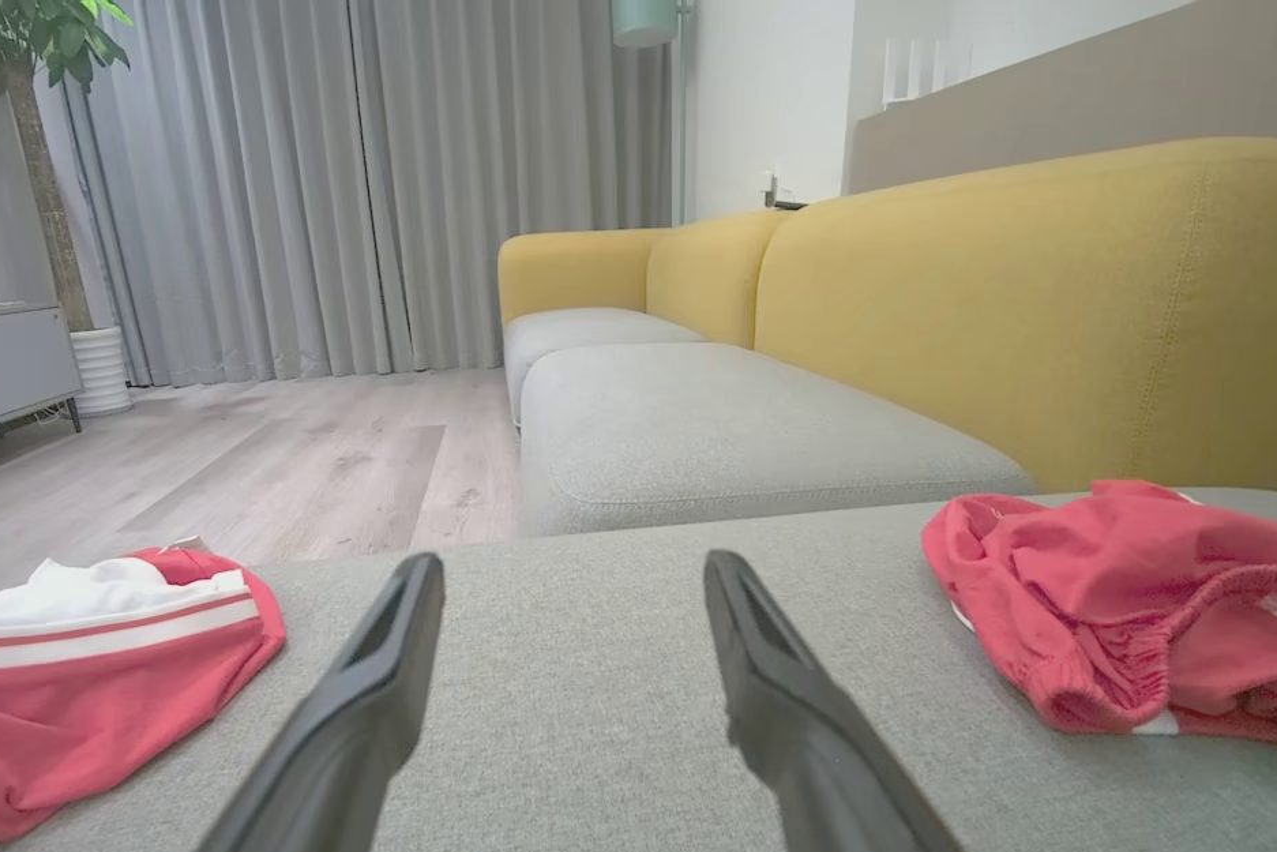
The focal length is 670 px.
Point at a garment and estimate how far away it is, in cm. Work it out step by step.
Pixel: (1172, 615)
Opposite edges: (1169, 733), (1204, 506)
Size in pixels = √((1204 − 1169)² + (733 − 506)²) = 230 px
Actual size ≈ 9.2 cm
Depth = focal length × actual size ÷ size in pixels = 670 × 9.2 ÷ 230 = 26.8 cm
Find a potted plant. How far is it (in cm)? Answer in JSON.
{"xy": [15, 38], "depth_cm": 236.3}
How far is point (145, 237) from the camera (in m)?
3.28
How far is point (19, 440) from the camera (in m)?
2.50
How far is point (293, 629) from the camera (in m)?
0.38
